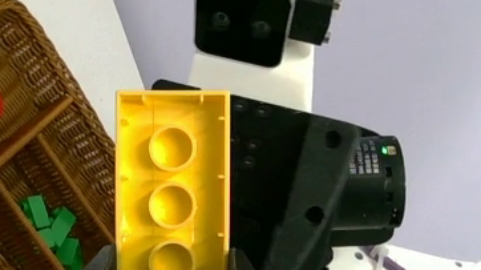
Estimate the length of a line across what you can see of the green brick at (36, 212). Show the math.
Actual span ~ 3.3 cm
Endpoints: (29, 197), (44, 228)
Span in the image = sqrt((44 - 29)**2 + (228 - 197)**2) = 34 px
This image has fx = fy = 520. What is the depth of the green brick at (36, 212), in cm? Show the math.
Depth = focal length * actual span / span in the image = 520 * 3.3 / 34 = 50.5 cm
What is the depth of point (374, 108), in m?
0.789
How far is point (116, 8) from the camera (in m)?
0.926
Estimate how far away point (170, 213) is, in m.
0.138
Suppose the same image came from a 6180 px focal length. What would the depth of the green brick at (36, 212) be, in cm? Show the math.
Depth = focal length * actual span / span in the image = 6180 * 3.3 / 34 = 599.8 cm
